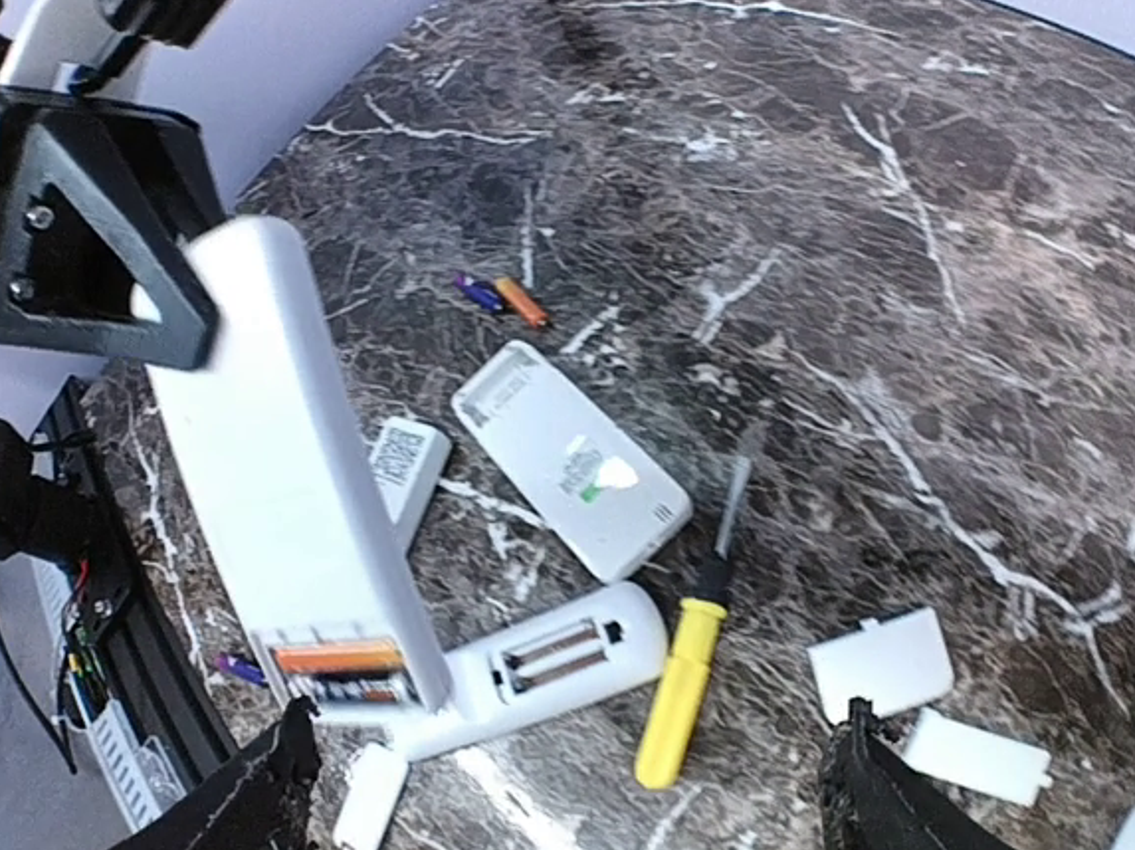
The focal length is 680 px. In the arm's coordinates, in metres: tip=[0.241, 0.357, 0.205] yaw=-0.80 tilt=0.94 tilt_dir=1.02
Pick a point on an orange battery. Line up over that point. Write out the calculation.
Orange battery: pixel (339, 656)
Spot straight below the gripper: (721, 738)
Offset right in the image ~ -0.075 m
Offset up in the image ~ 0.022 m
Image right, in the arm's axes = (cos(yaw), sin(yaw)) = (cos(-0.80), sin(-0.80)) = (0.697, -0.717)
Image up, in the arm's axes = (-sin(yaw), cos(yaw)) = (0.717, 0.697)
Move = offset right * image right + offset up * image up = -0.075 * (0.697, -0.717) + 0.022 * (0.717, 0.697) = (-0.037, 0.069) m
Goal = tip + move = (0.241, 0.357) + (-0.037, 0.069) = (0.204, 0.426) m
Length of the move = sqrt((-0.037)**2 + 0.069**2) = 0.078 m
Lined up before the move (within 0.02 m)? 0.078 >= 0.02, so no
